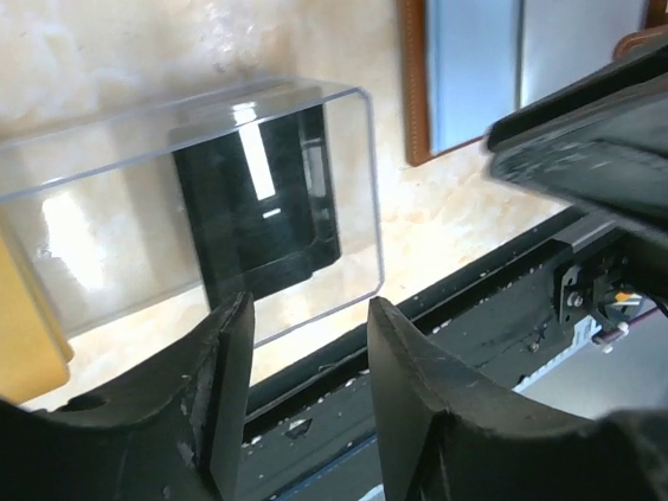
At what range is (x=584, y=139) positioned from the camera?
0.173m

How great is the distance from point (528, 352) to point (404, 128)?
26.5 cm

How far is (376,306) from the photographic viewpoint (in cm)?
13.5

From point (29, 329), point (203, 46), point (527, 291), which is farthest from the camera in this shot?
point (527, 291)

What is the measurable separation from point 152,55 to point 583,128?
0.539 feet

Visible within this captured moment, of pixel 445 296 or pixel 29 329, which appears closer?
pixel 29 329

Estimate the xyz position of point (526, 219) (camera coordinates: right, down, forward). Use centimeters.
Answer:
(14.3, -2.3, 38.9)

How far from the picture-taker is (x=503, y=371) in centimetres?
44.8

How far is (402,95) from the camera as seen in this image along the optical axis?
0.922 feet

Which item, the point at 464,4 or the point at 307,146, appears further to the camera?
the point at 464,4

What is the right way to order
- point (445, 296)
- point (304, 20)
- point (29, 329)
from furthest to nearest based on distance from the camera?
point (445, 296) → point (304, 20) → point (29, 329)

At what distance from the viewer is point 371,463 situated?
1.277 feet

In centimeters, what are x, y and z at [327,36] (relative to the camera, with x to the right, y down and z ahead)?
(-0.3, -10.3, 24.4)

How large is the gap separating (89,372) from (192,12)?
0.173m

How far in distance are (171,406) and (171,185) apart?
0.176 meters

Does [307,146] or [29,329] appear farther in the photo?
[307,146]

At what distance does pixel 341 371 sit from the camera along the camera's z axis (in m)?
0.345

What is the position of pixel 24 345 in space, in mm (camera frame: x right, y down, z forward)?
(-117, 36, 186)

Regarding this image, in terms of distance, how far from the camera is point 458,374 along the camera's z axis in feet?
0.292

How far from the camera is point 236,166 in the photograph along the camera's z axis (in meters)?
0.205

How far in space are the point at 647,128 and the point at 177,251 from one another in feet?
0.642

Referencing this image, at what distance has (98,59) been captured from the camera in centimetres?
19.4

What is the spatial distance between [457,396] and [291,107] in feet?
0.499
